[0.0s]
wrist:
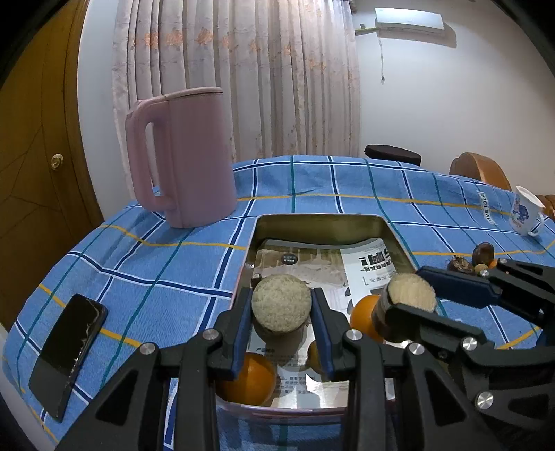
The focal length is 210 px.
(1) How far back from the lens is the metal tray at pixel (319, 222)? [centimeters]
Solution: 24.5 cm
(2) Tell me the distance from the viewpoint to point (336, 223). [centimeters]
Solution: 24.2 cm
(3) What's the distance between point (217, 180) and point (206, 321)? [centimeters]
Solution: 22.0 cm
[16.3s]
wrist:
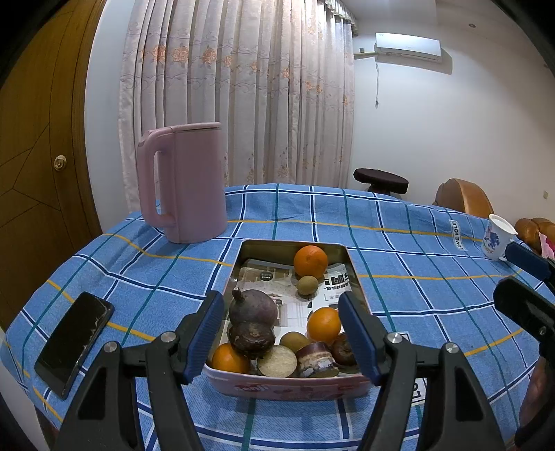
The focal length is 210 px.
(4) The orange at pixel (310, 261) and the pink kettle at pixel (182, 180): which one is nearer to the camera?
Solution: The orange
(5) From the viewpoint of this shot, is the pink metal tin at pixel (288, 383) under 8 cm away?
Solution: No
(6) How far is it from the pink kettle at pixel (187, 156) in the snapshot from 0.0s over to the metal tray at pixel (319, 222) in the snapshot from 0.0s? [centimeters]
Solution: 20.5 cm
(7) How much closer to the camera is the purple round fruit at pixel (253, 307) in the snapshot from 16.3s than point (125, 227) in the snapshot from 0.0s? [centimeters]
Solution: 9.4 cm
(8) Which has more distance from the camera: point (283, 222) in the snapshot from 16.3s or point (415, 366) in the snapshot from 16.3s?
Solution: Point (283, 222) in the snapshot from 16.3s
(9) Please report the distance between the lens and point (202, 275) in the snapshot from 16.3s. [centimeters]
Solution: 29.0 cm
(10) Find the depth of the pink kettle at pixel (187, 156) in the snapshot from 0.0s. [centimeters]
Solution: 27.0 cm
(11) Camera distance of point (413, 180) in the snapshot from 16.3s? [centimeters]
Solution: 217.8 cm
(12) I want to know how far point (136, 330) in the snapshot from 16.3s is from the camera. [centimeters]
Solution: 19.0 cm
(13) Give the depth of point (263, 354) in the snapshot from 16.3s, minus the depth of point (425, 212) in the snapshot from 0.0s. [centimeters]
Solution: -17.0 cm
